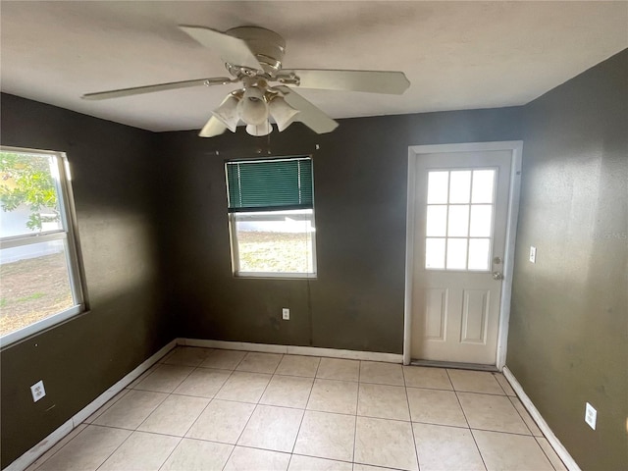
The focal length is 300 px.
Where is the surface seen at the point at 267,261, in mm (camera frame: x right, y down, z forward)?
(-477, 266, 3029)

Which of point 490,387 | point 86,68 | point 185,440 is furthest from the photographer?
point 490,387

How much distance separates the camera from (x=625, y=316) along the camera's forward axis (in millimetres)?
1379

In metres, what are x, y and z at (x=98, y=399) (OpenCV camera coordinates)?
(-1.71, 1.30, 2.35)

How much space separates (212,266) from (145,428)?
1431mm

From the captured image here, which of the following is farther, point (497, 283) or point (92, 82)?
point (497, 283)

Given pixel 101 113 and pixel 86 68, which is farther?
pixel 101 113

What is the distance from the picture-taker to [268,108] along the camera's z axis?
1171 mm

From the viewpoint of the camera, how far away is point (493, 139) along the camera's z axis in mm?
2395

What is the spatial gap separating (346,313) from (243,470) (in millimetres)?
1481

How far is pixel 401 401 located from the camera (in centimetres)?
234

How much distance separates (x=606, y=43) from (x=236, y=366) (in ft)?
11.0

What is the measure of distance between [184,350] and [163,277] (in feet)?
2.73

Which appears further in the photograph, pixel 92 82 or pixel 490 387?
pixel 490 387

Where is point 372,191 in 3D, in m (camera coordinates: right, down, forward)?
(0.52, -0.39, 2.65)

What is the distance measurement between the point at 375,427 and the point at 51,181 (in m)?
2.86

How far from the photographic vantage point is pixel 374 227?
2.69m

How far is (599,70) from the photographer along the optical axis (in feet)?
5.01

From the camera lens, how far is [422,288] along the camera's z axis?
2.74m

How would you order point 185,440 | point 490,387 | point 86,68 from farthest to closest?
1. point 490,387
2. point 185,440
3. point 86,68

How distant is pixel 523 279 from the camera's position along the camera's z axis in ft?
7.62

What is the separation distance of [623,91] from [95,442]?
3660 millimetres

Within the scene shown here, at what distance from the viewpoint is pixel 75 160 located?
2174 millimetres
